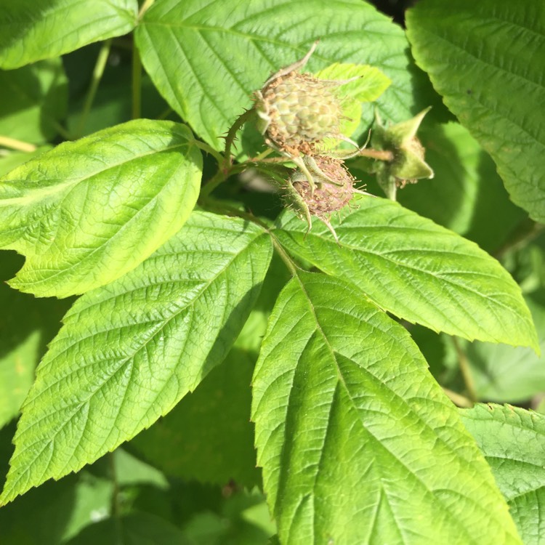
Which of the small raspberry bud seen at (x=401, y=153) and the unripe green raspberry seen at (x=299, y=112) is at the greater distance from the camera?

The small raspberry bud

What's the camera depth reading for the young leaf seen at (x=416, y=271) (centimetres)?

Roughly 17 centimetres

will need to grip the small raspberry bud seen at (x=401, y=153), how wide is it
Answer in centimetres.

Roughly 1 centimetre

